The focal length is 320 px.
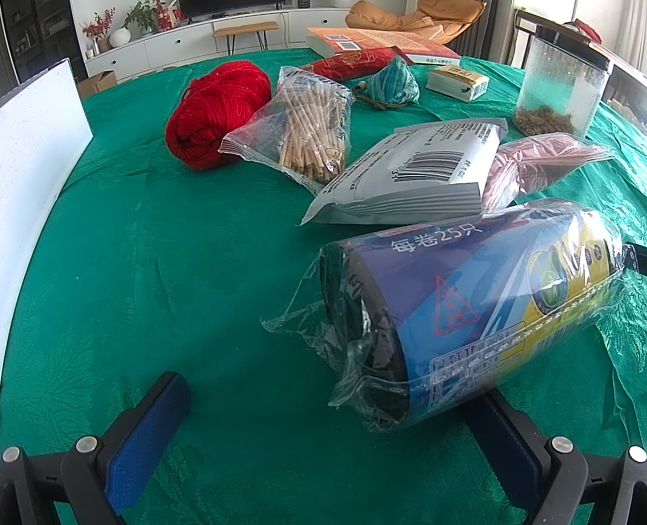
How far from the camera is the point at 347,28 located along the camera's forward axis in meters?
0.428

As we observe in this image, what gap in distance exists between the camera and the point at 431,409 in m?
0.069

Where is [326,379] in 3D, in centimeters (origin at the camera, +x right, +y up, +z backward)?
(0.1, -4.2, -10.9)

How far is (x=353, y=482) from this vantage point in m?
0.085

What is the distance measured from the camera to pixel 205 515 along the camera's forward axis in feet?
0.247

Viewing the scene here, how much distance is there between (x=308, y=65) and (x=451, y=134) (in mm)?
209

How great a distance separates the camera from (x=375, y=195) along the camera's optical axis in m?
0.129

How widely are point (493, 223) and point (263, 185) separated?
132mm

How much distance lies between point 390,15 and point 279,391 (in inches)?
89.15

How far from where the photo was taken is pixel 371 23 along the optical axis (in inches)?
60.67

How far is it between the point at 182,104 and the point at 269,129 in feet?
0.205

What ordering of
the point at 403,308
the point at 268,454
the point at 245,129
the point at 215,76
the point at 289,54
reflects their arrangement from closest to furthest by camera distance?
the point at 403,308 → the point at 268,454 → the point at 245,129 → the point at 215,76 → the point at 289,54

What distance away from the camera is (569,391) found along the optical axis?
0.328 feet

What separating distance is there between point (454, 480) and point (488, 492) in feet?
0.049

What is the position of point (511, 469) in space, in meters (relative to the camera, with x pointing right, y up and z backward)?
(0.051, -0.055, -0.062)

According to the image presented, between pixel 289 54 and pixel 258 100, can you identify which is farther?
pixel 289 54

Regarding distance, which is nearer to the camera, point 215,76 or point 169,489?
point 169,489

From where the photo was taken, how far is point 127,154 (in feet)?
0.722

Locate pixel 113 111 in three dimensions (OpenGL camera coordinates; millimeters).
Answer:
(-258, 192, -300)

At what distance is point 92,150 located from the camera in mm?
235

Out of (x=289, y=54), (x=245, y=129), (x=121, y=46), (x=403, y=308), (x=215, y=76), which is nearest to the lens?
(x=403, y=308)

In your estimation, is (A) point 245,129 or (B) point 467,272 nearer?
(B) point 467,272

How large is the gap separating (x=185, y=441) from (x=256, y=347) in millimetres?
45
